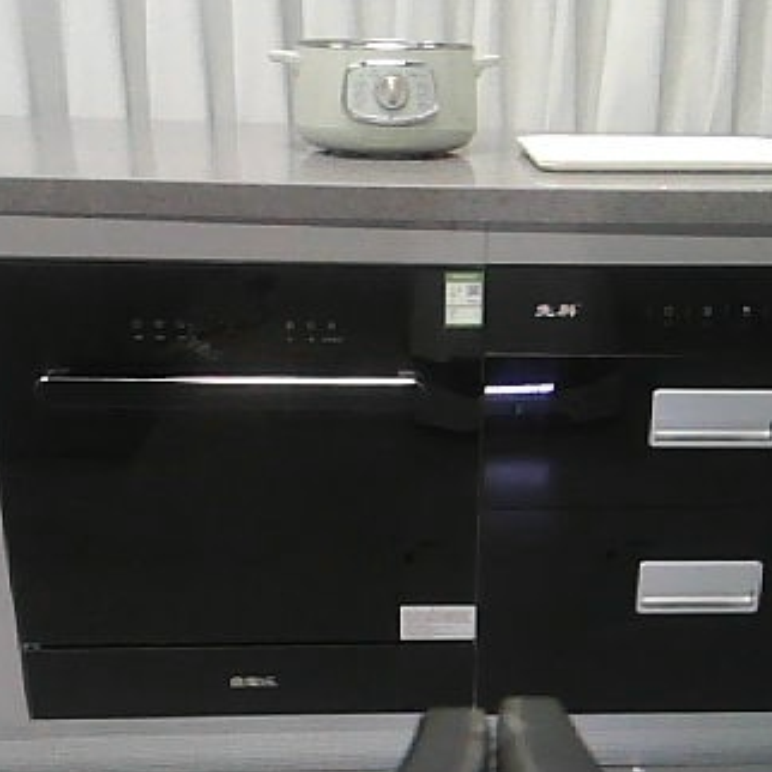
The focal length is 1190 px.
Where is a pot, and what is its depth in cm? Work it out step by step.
Position in the image: (370, 97)
Opposite edges: (291, 97), (475, 97)
Size in the image = 475 - 291 = 184 px
Actual size ~ 23.9 cm
Depth = focal length * actual size / size in the image = 1190 * 23.9 / 184 = 154.6 cm
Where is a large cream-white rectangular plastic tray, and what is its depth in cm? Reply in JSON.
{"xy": [555, 152], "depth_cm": 154.6}
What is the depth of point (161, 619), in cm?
157.0
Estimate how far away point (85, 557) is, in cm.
148.9
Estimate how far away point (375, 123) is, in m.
1.494
